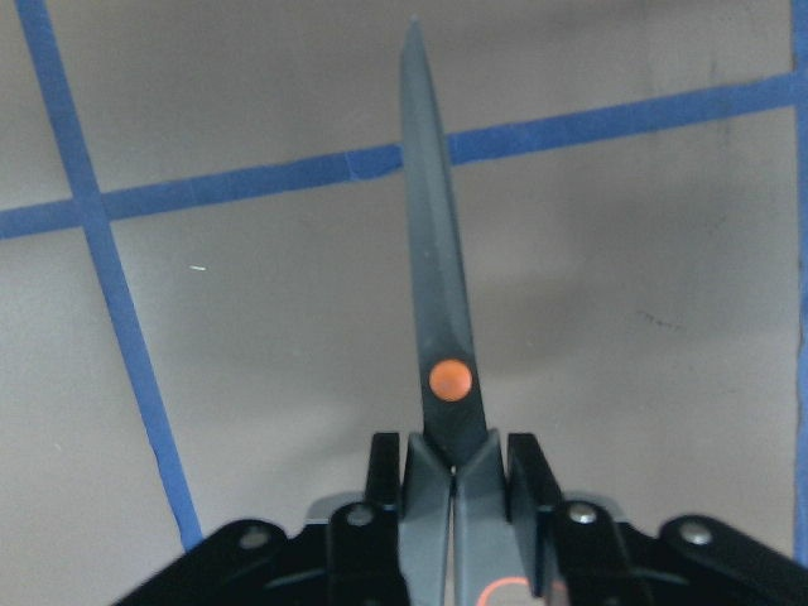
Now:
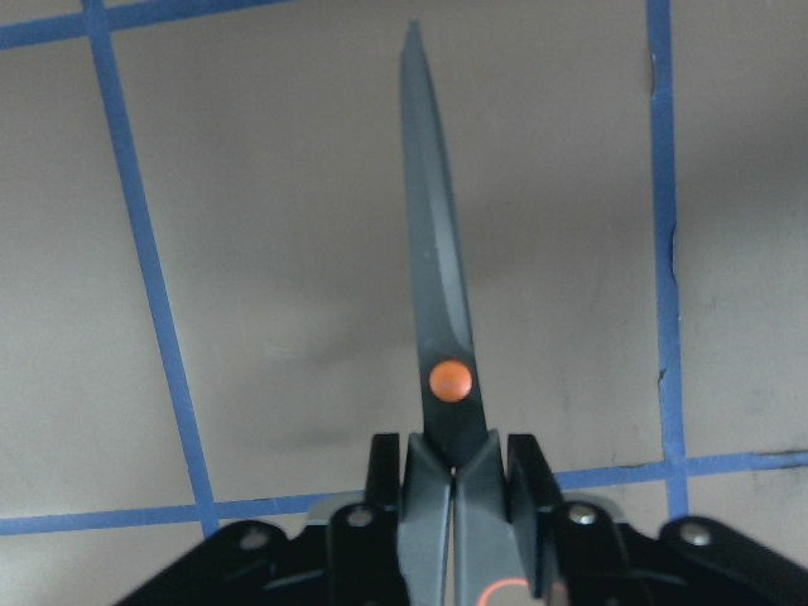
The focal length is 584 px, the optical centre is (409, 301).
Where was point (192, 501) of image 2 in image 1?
[70, 194]
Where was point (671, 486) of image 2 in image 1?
[802, 115]
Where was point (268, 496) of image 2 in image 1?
[181, 177]
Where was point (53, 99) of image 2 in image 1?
out of view
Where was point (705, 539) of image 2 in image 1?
on the gripper
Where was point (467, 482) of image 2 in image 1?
moved
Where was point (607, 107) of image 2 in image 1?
out of view
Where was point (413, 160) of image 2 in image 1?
moved
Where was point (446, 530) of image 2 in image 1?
moved
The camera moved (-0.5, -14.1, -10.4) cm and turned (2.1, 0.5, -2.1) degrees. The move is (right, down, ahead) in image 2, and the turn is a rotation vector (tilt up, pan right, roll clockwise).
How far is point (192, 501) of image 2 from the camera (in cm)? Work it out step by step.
Same point in image 1: (70, 194)
Lens distortion: small
With the camera's turn undone = (70, 194) rotated by (-2.1, -0.5, 2.1) degrees = (69, 203)
Shift in y = 203 - 501 = -298 px
Pixels from centre = 203 - 301 = -98 px
Depth = (focal length * move down - pixels from centre * move ahead) / shift = (584 * (-14.1) - (-98) * (-10.4)) / (-298) = (-8234.4 - 1019.2) / (-298) = -9253.6 / (-298) = 31.1 cm
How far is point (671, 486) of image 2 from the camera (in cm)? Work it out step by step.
Same point in image 1: (802, 115)
Lens distortion: small
With the camera's turn undone = (802, 115) rotated by (-2.1, -0.5, 2.1) degrees = (797, 153)
Shift in y = 153 - 486 = -333 px
Pixels from centre = 153 - 301 = -148 px
Depth = (focal length * move down - pixels from centre * move ahead) / shift = (584 * (-14.1) - (-148) * (-10.4)) / (-333) = (-8234.4 - 1539.2) / (-333) = -9773.6 / (-333) = 29.4 cm
